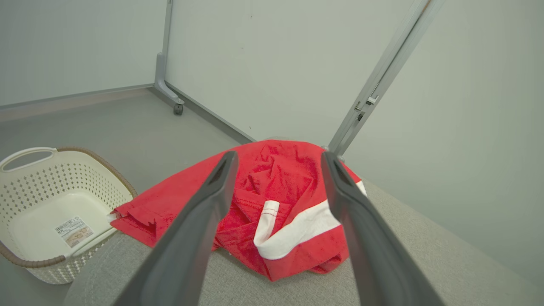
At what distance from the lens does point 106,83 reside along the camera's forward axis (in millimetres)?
848

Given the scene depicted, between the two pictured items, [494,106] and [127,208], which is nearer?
[127,208]

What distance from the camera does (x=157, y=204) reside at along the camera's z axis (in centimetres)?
22.9

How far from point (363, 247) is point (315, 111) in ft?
2.262

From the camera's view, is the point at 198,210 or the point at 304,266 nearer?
the point at 198,210

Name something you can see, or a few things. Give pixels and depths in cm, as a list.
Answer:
- garment (281, 204): 21.4 cm
- cream perforated basket (51, 208): 46.1 cm

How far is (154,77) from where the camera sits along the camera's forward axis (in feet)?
3.361

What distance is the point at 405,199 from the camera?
69.1cm

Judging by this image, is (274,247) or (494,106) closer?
(274,247)

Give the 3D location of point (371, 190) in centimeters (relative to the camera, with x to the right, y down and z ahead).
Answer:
(20.5, 8.9, 42.5)

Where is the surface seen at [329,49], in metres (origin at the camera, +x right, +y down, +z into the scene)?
(0.178, -0.302, 0.632)

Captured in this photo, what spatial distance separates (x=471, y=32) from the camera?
1.562 feet

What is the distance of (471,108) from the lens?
0.527 m

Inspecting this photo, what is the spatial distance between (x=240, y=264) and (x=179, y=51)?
0.952 m

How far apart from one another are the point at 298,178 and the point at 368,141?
52.7 cm

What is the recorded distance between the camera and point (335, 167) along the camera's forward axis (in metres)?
0.090

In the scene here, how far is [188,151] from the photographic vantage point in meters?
0.800

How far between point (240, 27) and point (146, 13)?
0.417 meters
